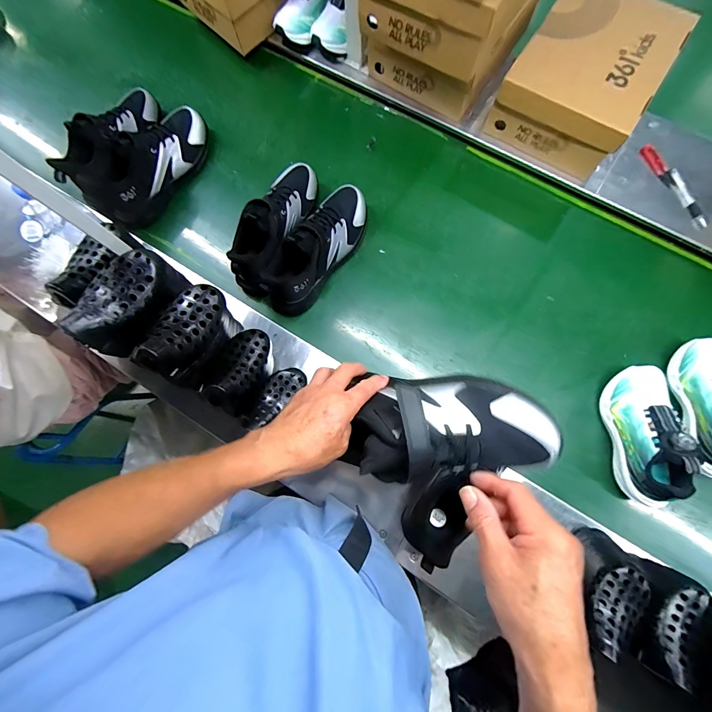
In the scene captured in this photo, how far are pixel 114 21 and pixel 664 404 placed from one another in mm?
1520

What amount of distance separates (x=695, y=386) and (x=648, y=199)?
40.1 cm

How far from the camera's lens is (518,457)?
1.201 feet

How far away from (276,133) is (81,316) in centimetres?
62.9

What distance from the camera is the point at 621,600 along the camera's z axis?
0.426 m

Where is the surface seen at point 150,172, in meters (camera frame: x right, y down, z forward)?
(-0.422, -0.377, 0.682)

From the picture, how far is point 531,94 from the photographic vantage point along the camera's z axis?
1.965ft

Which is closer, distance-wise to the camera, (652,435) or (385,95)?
(652,435)

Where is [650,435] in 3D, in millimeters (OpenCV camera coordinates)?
(474, 128, 534)

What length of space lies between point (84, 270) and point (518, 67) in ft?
2.663

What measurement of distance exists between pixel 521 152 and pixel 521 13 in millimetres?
236

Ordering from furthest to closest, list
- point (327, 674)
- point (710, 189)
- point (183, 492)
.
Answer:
point (710, 189), point (183, 492), point (327, 674)

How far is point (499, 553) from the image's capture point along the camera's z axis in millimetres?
255

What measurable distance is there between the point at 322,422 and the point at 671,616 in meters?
0.522

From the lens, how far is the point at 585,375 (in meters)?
0.645

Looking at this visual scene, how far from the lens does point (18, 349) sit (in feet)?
2.579

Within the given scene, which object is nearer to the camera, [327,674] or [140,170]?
[327,674]

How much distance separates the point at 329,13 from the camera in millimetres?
722

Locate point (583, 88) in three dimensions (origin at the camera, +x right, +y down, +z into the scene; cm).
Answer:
(40.2, -47.2, 58.5)

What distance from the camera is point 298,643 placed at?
236mm

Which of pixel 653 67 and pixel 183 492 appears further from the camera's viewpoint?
pixel 653 67

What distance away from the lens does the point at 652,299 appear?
0.664 metres

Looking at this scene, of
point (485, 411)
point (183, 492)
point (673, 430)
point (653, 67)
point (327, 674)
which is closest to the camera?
point (327, 674)
